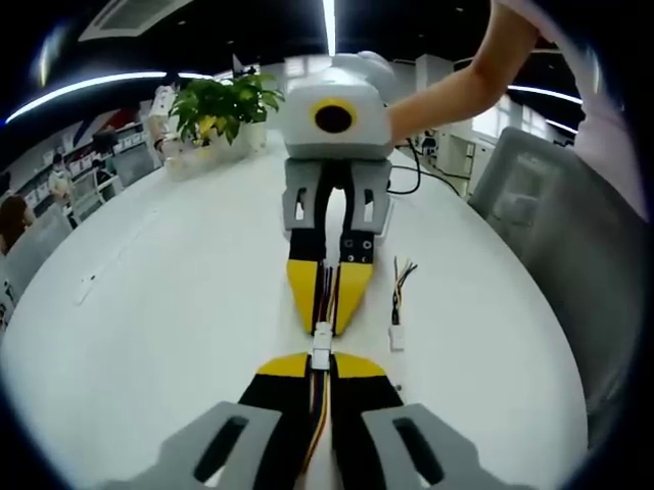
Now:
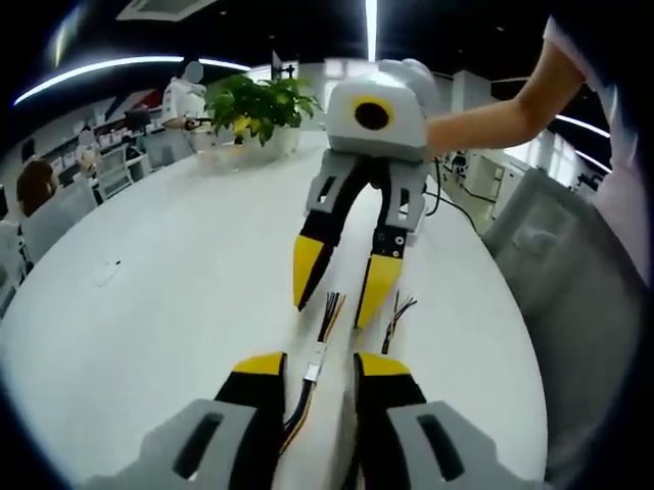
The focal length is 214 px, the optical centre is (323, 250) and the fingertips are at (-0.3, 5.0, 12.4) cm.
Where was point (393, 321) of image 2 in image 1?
[397, 288]
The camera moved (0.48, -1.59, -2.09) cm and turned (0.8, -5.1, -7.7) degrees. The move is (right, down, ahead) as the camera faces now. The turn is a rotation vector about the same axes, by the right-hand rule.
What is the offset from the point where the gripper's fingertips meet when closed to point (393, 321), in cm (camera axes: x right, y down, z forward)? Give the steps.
Match in image 1: (397, 288)
Lens distortion: too large to triangulate
Depth by eye ≈ 18.3 cm
Right of the camera ≈ 6.5 cm
Down from the camera ≈ 6.5 cm
Offset = (right, down, depth) - fingertips = (6.5, 6.5, 18.3) - (-0.3, 5.0, 12.4) = (6.8, 1.5, 5.9) cm
Would the fingertips close on that exact spot? no
